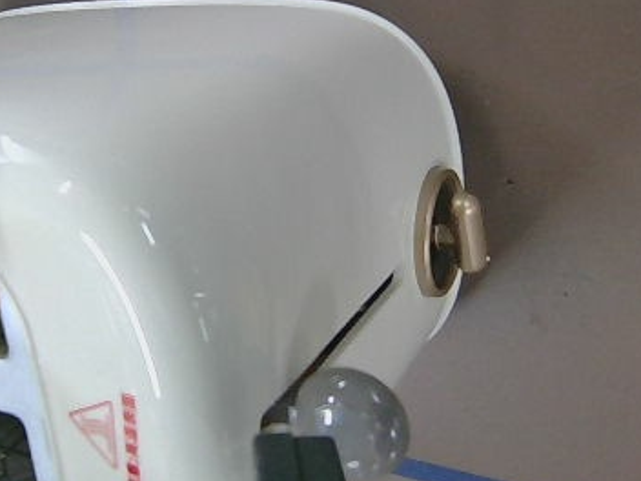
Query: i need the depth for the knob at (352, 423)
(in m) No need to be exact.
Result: 0.17 m
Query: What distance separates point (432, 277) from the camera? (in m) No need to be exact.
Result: 0.25 m
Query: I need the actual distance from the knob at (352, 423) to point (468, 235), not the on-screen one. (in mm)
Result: 95 mm
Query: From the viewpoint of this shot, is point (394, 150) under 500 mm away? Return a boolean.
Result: true
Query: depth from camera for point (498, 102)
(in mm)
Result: 283 mm
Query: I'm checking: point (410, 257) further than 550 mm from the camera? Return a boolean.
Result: false
